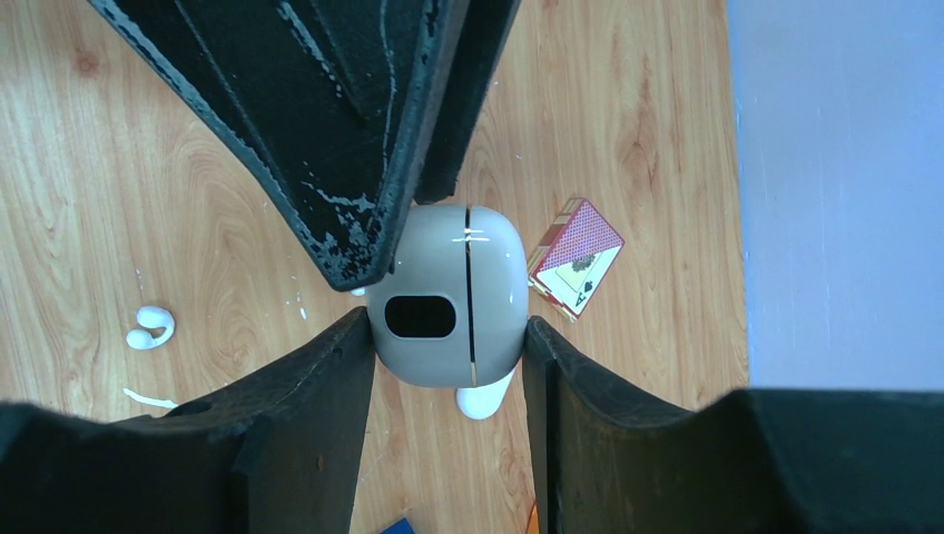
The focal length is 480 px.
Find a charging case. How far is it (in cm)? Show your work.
Position in the image: (446, 305)
Edges: (443, 386), (450, 204)
Size in the image = √((450 - 443)² + (386 - 204)²) = 182 px
True size ≈ 5.0 cm
Distance = focal length · true size / size in the image = 480 · 5.0 / 182 = 13.2 cm
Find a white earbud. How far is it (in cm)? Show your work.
Position in the image: (155, 317)
Edges: (142, 350), (162, 309)
Size in the image = √((162 - 142)² + (350 - 309)²) = 46 px
True size ≈ 2.8 cm
Distance = focal length · true size / size in the image = 480 · 2.8 / 46 = 29.2 cm
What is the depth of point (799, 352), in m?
0.52
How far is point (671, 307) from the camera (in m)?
0.51
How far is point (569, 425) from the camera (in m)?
0.07
